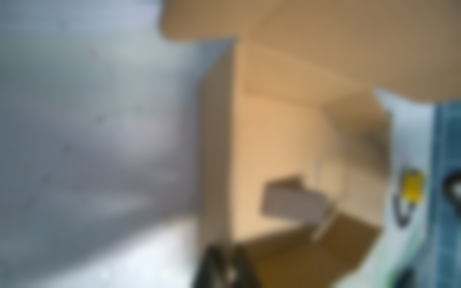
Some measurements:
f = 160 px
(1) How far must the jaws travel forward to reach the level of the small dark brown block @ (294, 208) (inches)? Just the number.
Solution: 2.3
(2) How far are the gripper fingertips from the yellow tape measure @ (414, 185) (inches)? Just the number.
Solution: 17.0
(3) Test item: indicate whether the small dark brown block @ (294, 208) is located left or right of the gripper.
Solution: right
